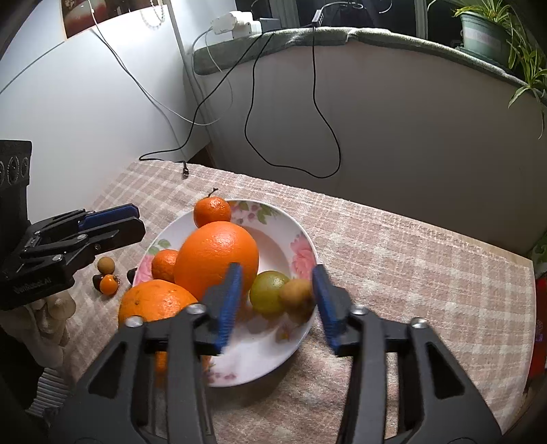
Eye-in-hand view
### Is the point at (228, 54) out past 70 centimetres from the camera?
no

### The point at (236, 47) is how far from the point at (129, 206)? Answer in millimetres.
448

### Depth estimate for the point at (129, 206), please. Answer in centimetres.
15.3

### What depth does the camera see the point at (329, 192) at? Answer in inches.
23.3

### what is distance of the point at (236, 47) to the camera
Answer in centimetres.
36.3

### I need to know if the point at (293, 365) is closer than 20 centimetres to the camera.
yes

